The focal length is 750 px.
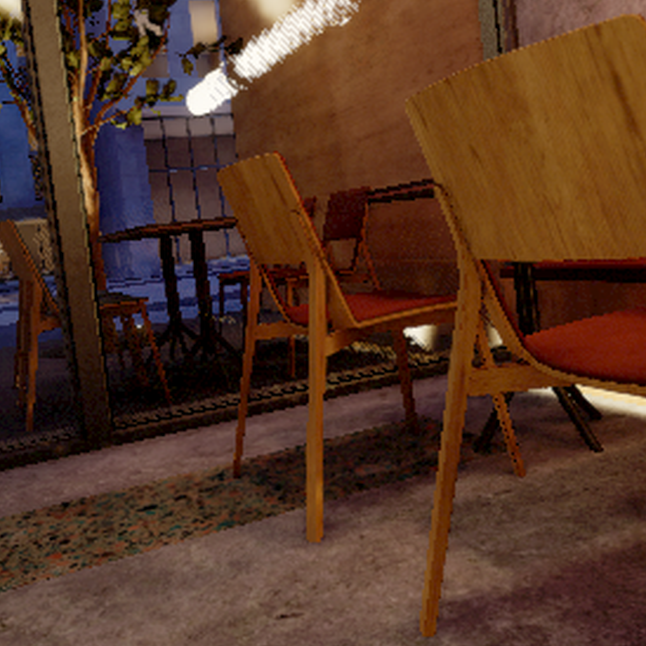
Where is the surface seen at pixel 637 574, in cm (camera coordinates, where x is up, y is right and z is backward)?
(-44, 56, -139)

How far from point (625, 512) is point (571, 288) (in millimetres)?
1065

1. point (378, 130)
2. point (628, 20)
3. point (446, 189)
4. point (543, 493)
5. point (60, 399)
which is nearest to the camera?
point (628, 20)

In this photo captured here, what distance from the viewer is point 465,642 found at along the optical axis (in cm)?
124

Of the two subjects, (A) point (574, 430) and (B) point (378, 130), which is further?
(B) point (378, 130)

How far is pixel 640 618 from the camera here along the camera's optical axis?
125 centimetres

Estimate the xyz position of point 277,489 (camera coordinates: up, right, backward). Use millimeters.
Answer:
(-432, -124, -2042)

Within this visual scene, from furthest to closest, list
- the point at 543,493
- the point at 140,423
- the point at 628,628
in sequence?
the point at 140,423 → the point at 543,493 → the point at 628,628

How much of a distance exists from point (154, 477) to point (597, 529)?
126 centimetres

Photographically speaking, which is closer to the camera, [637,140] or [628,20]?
[628,20]

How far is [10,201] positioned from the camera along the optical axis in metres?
47.5

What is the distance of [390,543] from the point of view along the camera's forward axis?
1.63m

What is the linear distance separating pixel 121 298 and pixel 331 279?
78.4 inches

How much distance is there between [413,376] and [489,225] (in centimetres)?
214

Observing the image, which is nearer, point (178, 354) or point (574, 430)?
point (574, 430)

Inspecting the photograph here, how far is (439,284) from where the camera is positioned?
4190 mm

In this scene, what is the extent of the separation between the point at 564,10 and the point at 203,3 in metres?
26.8

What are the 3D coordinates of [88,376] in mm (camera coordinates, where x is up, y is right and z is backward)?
(-173, -814, -2618)

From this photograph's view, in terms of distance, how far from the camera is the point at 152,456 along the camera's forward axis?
2493mm

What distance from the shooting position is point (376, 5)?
429 centimetres

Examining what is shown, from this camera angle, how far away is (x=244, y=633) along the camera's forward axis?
4.40ft

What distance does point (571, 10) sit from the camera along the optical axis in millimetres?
2977

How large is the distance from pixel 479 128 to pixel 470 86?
6 cm
